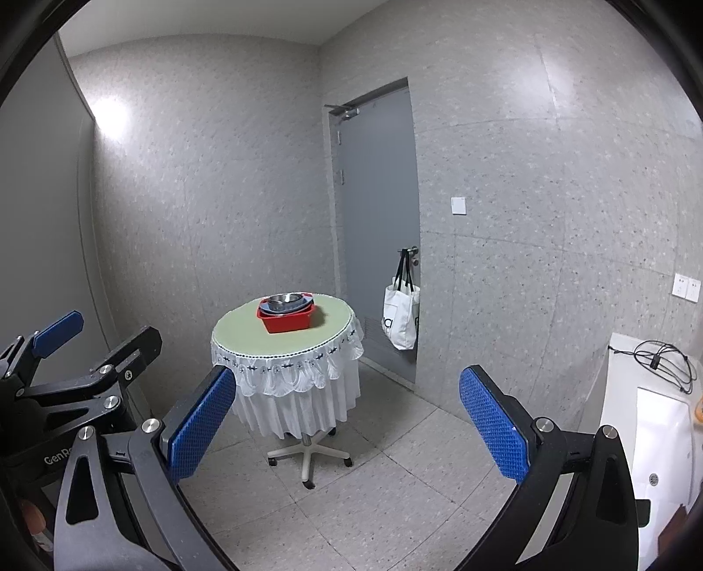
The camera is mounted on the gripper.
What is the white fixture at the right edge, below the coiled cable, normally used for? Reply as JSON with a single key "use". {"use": "washing hands or rinsing things"}
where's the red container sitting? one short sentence The red container is on the round table with the green top.
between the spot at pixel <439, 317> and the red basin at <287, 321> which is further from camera spot at pixel <439, 317>
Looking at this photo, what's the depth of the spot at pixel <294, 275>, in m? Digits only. 1.99
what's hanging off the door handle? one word Bag
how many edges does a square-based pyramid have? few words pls Eight edges
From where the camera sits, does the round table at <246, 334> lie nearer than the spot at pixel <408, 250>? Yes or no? Yes.
